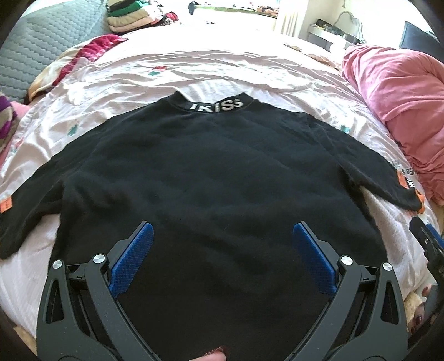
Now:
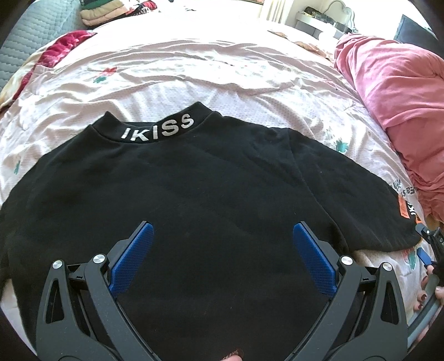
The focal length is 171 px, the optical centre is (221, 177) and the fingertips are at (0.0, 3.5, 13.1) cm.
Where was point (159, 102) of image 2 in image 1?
[212, 92]
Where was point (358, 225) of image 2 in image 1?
[363, 174]
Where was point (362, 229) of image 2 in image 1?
[365, 176]
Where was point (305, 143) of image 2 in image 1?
[318, 122]
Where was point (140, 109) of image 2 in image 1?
[198, 94]
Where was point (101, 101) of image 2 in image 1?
[164, 86]
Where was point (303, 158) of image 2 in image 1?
[317, 130]
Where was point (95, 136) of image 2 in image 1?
[168, 105]
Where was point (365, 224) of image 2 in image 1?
[369, 177]
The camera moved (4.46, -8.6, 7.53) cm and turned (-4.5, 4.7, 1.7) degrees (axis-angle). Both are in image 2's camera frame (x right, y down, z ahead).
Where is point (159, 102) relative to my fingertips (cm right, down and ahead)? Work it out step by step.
Match in image 1: (212, 92)
Lens distortion: too large to triangulate
Estimated depth ≈ 23.1 cm
Right of the camera ≈ -9.5 cm
Down from the camera ≈ -11.3 cm
From the fingertips = (right, down, depth) - fingertips = (-9.5, -11.3, 23.1) - (0.0, 3.5, 13.1) = (-9.5, -14.8, 10.0) cm
If I closed now, would that point be between the fingertips? no
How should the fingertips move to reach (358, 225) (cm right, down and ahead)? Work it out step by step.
Match in image 1: (363, 174)
Lens distortion: too large to triangulate
Estimated depth ≈ 14.6 cm
Right of the camera ≈ 16.0 cm
Down from the camera ≈ 5.6 cm
From the fingertips = (right, down, depth) - fingertips = (16.0, 5.6, 14.6) - (0.0, 3.5, 13.1) = (16.0, 2.1, 1.5) cm
If I closed now, would that point be between the fingertips? no
